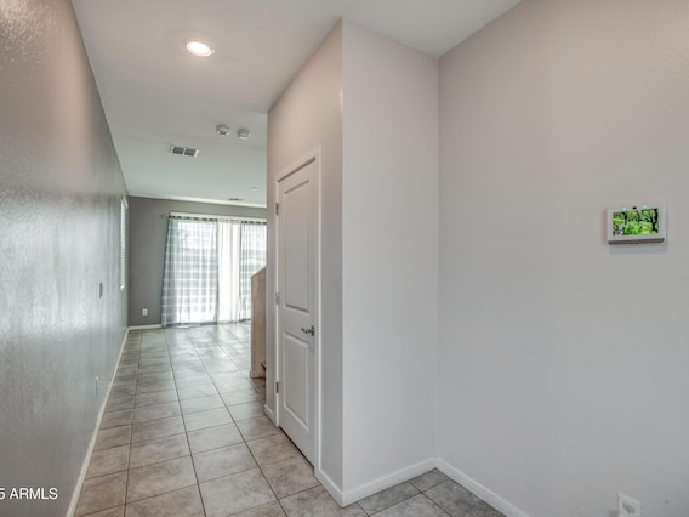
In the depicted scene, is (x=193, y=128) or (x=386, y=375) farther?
(x=193, y=128)

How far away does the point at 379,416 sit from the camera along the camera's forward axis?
2.10 meters

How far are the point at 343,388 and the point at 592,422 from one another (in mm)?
1202

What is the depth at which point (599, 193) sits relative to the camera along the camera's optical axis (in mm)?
1511

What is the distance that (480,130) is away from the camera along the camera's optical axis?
2.07 metres

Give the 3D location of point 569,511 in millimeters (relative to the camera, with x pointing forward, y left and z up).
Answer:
(1582, -1041, -1169)

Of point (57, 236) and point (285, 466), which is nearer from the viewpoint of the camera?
point (57, 236)

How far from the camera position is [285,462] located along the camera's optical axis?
7.94 feet

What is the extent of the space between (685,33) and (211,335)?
6977 millimetres

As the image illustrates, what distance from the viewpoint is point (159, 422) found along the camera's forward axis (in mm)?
3080

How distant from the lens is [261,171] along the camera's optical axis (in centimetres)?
526

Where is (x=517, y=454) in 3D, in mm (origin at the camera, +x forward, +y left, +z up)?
(1823, -916, -1036)

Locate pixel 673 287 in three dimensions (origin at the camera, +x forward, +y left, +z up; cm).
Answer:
(128, -125, -11)

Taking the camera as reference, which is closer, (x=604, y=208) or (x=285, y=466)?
(x=604, y=208)

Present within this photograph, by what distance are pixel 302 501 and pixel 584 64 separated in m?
2.68

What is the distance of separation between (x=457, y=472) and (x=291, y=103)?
110 inches

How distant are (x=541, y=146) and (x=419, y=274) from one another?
993 millimetres

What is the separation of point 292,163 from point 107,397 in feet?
9.81

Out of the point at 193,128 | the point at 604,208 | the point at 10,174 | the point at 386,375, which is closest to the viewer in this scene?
the point at 10,174

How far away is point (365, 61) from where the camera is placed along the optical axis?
6.83 ft

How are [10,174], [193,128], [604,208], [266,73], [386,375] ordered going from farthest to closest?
[193,128] → [266,73] → [386,375] → [604,208] → [10,174]

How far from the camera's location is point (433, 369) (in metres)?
2.32

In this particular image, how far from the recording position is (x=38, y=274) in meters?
1.46
